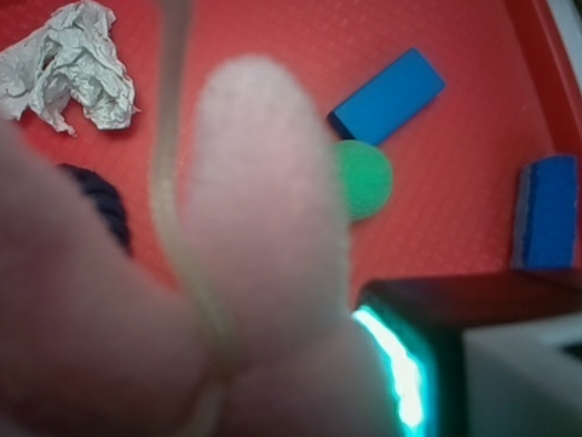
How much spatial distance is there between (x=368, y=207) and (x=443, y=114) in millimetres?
82

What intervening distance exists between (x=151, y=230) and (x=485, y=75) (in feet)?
0.70

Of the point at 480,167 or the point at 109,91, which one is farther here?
the point at 480,167

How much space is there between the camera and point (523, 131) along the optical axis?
0.781 feet

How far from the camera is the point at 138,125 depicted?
0.697ft

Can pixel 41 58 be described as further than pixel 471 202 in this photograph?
No

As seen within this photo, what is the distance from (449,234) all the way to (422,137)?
0.185 ft

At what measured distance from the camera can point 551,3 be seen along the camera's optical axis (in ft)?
0.83

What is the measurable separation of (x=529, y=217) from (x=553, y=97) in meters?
0.07

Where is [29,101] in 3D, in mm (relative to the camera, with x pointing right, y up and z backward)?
(-132, 59, -183)

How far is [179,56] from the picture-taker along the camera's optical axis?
21.5cm

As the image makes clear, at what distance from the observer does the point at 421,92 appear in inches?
8.48

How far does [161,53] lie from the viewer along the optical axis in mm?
214

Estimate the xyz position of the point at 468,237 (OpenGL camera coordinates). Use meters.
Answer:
(0.100, -0.011, -0.233)

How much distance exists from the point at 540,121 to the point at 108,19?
256 mm

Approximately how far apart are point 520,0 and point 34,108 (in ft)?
0.92

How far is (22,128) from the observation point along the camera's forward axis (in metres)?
0.20

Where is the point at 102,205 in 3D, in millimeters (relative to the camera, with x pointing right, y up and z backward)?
(-96, 6, -195)

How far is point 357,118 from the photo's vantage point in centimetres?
21.0

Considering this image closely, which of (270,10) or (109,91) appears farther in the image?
(270,10)

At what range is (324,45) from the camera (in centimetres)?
22.5
